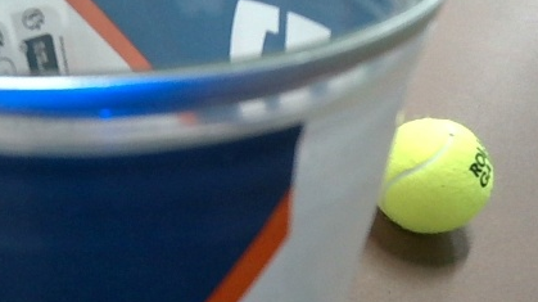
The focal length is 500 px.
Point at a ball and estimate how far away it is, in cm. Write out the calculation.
Location: (439, 175)
Endpoints: (425, 233), (453, 122)
Span in the image = sqrt((453 - 425)^2 + (233 - 122)^2) = 114 px
True span: about 6.7 cm
Distance from the camera = focal length * true span / span in the image = 500 * 6.7 / 114 = 29.4 cm
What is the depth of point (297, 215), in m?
0.074
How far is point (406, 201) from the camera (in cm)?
28.8
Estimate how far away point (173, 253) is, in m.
0.070
